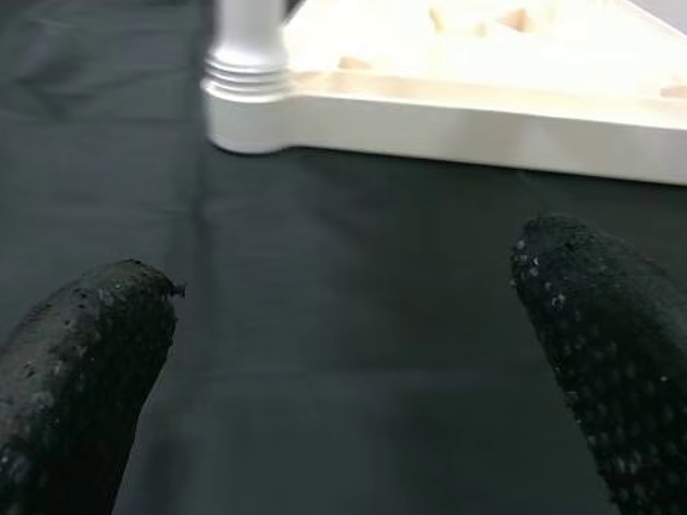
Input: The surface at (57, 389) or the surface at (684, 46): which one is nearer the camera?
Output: surface at (57, 389)
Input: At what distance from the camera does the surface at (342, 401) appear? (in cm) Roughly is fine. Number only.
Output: 19
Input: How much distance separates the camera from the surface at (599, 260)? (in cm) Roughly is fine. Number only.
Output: 8
